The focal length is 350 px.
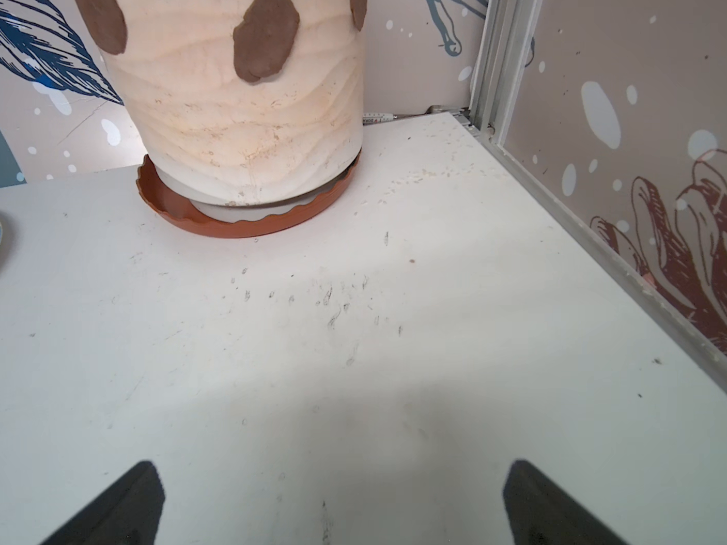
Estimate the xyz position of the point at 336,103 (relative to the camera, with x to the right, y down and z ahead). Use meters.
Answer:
(-0.021, -0.114, 0.255)

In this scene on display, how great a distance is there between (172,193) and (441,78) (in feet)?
1.199

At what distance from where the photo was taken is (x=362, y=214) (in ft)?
1.021

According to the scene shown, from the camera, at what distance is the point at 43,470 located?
0.166 meters

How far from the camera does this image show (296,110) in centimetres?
23.3

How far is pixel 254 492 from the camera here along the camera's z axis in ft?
0.539

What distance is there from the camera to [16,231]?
0.297 meters

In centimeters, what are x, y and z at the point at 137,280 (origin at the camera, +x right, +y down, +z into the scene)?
(-17.9, 0.6, 25.8)

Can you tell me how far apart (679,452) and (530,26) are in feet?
1.282

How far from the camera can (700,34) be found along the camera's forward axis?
25.6 cm

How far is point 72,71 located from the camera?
355 mm

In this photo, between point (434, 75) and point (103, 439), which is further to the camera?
point (434, 75)

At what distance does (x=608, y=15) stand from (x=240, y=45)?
307 mm

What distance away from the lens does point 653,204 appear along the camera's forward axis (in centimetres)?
30.5

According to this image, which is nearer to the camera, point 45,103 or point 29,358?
point 29,358

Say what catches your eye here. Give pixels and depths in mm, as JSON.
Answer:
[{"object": "round brown saucer", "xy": [241, 231], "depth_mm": 283}]

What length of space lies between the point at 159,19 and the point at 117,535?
0.721ft

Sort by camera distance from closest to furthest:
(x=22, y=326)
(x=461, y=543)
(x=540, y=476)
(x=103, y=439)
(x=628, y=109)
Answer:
(x=540, y=476), (x=461, y=543), (x=103, y=439), (x=22, y=326), (x=628, y=109)
